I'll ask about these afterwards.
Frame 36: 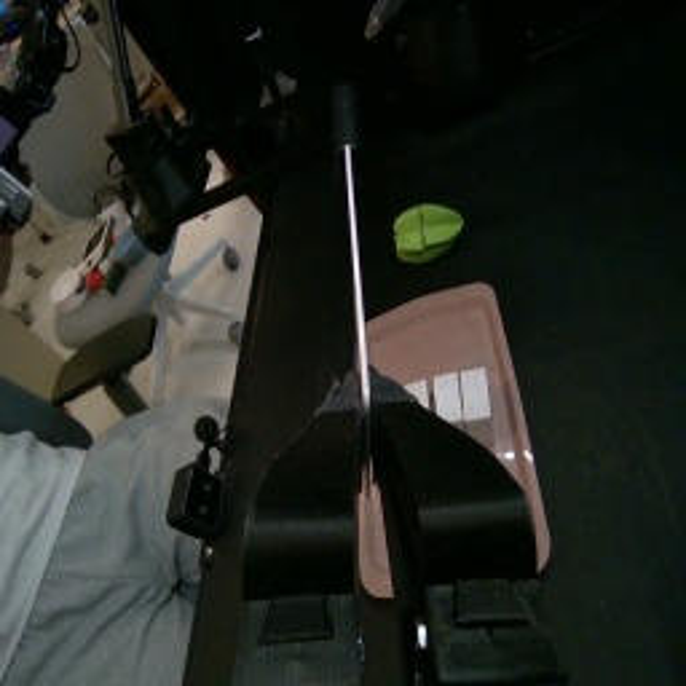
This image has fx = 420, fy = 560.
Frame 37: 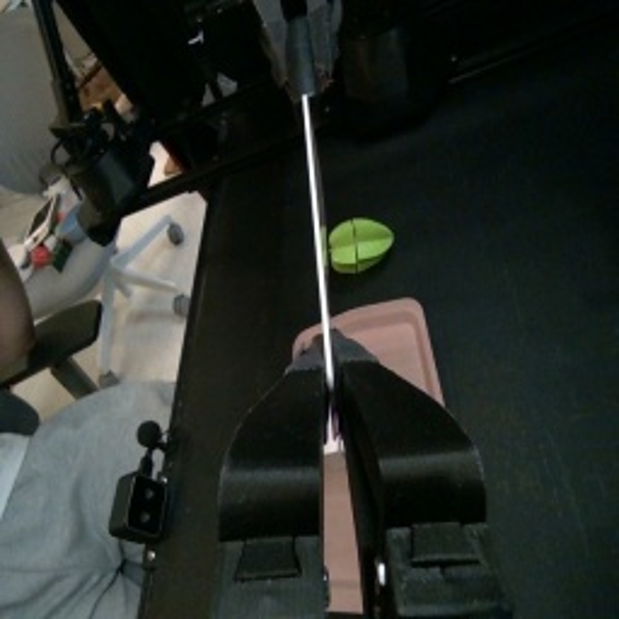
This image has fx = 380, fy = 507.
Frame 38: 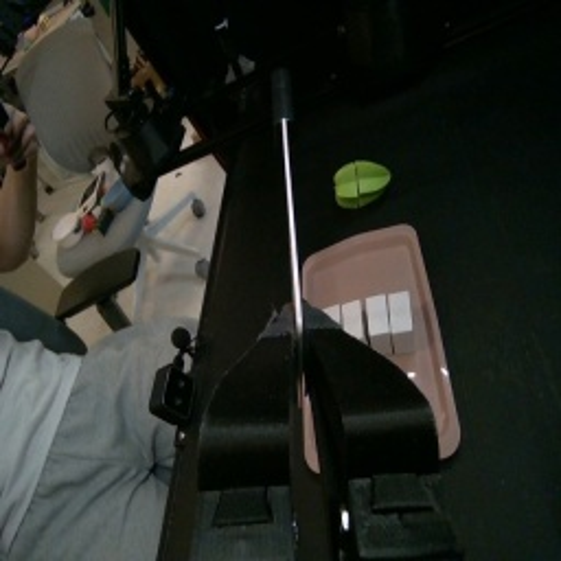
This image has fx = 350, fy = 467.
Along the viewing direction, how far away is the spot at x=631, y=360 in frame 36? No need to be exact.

33 centimeters

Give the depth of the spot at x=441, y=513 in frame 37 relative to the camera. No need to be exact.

7 centimeters

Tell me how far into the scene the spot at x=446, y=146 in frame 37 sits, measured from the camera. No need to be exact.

50 centimeters

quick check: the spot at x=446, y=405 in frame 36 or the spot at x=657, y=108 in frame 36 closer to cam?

the spot at x=446, y=405 in frame 36

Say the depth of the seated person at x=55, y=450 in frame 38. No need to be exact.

55 centimeters

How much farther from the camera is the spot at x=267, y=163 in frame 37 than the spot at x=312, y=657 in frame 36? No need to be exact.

55 centimeters

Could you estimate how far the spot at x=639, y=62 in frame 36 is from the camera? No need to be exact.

48 centimeters

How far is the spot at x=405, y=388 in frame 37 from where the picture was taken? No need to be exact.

10 centimeters

